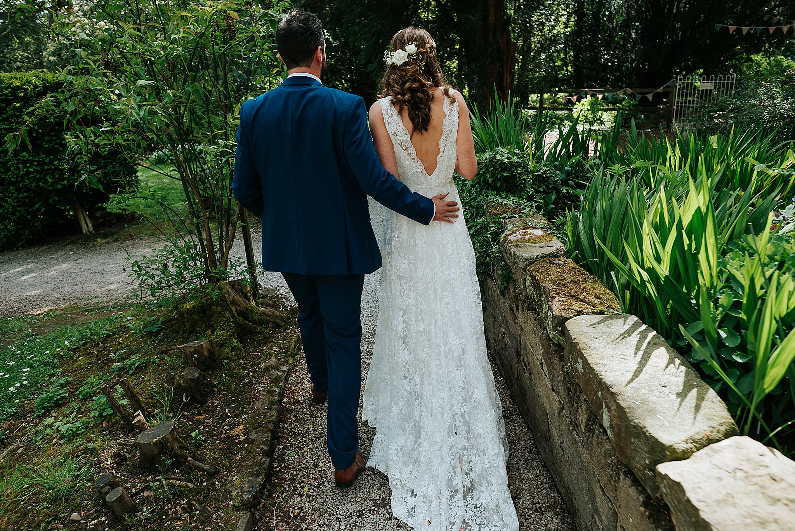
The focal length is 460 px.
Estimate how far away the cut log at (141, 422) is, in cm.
225.4
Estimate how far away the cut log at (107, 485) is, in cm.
192.4
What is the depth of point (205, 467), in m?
2.13
